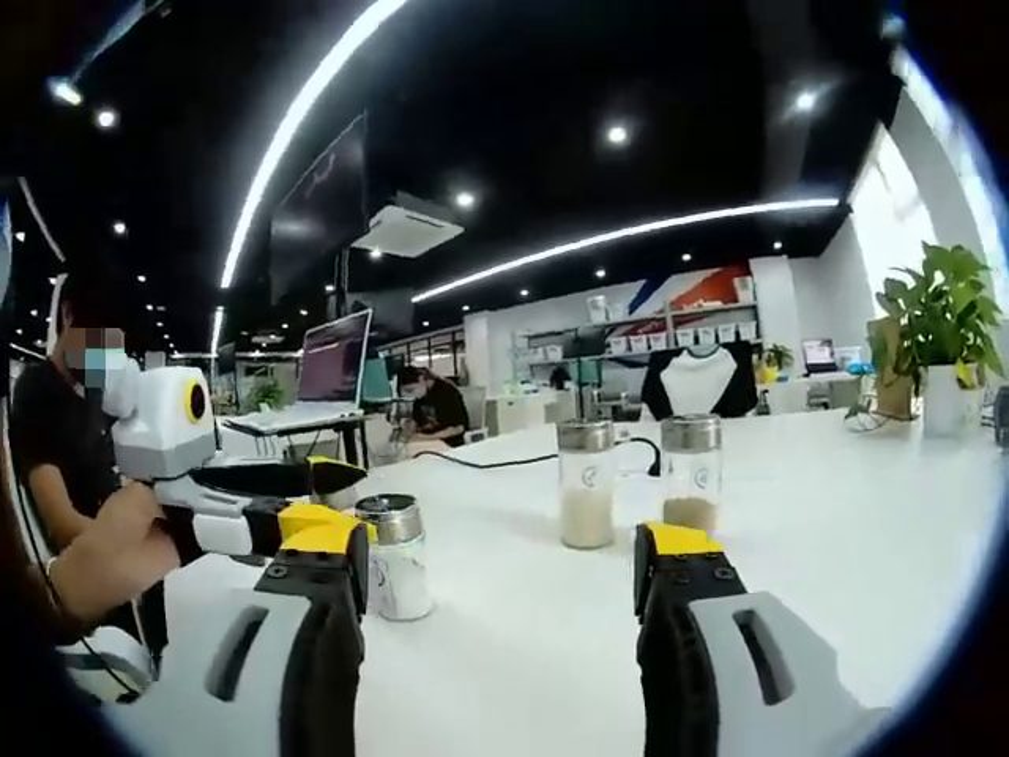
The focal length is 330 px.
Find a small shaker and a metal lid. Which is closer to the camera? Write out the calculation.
Small shaker: pixel (691, 437), depth: about 22.3 cm
Metal lid: pixel (579, 434), depth: about 28.0 cm
Compare the depths: 22.3 < 28.0
Closer: small shaker
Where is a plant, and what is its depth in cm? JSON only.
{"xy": [779, 358], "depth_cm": 215.7}
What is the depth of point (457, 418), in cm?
232.1
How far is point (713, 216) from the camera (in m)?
2.754
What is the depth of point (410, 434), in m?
2.246
